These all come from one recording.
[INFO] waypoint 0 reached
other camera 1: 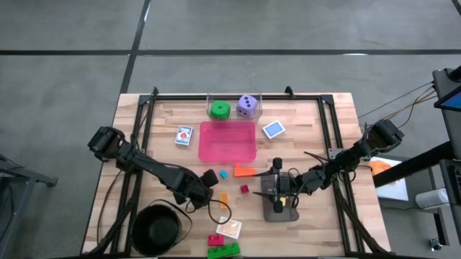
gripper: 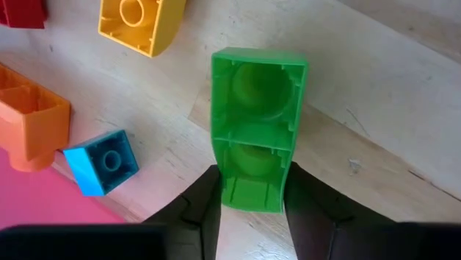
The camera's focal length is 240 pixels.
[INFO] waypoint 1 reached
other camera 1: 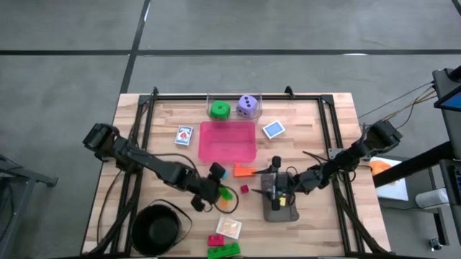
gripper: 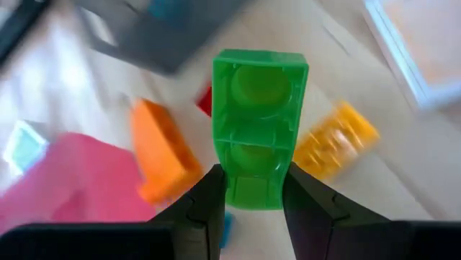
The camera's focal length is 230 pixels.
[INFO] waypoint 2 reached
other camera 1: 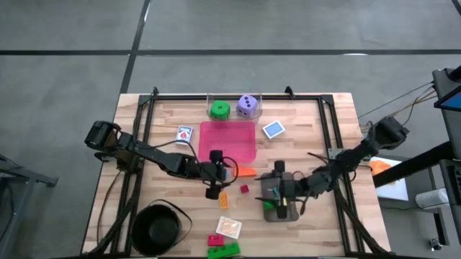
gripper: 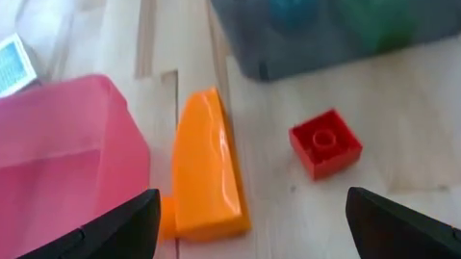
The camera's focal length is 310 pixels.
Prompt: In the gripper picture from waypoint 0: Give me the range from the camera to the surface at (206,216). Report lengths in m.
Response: 0.066 metres

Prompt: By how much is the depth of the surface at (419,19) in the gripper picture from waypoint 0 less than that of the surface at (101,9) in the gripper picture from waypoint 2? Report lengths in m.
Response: 0.268 metres

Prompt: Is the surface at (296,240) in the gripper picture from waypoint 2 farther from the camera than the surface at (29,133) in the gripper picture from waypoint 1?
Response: No

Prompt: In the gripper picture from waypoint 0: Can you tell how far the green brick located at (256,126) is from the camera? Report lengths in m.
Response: 0.094 metres

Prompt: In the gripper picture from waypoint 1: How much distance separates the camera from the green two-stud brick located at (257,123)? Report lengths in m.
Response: 0.090 metres

